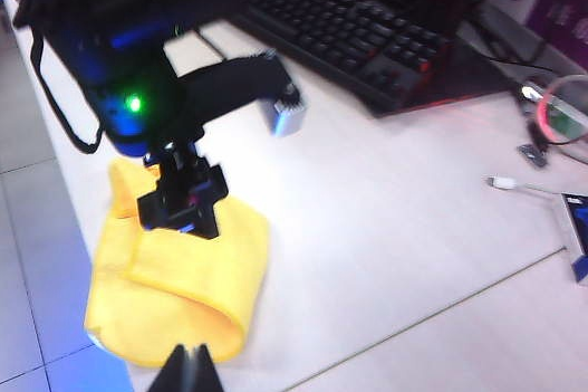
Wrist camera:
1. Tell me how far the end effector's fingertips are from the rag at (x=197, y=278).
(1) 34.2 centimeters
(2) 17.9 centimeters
1
